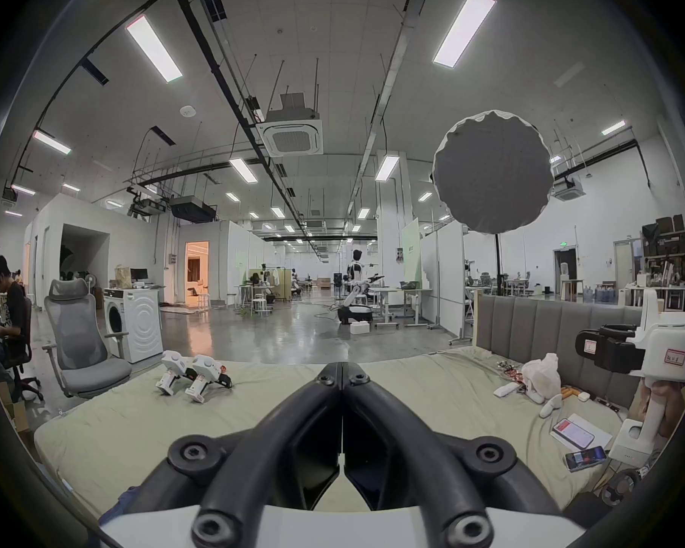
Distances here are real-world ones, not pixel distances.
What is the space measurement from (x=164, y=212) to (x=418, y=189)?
9.143 m

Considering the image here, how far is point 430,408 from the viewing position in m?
0.652

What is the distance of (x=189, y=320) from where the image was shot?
434.5 cm

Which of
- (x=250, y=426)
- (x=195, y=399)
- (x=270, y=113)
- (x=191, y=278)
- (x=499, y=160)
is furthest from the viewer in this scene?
(x=191, y=278)

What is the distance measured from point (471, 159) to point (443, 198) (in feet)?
1.086

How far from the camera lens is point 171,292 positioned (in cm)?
581.9

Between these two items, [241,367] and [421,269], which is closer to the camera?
[241,367]

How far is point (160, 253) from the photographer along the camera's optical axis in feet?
18.207

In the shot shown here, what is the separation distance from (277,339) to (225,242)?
4.805 meters

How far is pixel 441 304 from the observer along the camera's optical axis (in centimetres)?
349.9

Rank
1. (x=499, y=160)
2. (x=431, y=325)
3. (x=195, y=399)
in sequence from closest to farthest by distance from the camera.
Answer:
(x=195, y=399) → (x=499, y=160) → (x=431, y=325)

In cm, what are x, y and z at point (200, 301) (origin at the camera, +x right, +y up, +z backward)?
(-477.1, -94.2, -617.4)

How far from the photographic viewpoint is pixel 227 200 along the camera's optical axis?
7.019m

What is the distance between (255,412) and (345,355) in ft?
6.864

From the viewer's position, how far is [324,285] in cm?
732.5

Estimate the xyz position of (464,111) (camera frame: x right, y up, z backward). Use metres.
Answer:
(3.097, 4.096, -3.799)

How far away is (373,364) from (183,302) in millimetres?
7547

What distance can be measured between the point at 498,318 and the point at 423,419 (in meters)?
0.801

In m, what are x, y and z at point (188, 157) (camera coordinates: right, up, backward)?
(-5.084, 3.830, -5.204)

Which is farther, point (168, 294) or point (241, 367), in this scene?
point (168, 294)

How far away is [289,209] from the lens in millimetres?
7608

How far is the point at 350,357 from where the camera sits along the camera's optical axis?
2543 millimetres

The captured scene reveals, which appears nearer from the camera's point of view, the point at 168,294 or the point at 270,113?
the point at 270,113
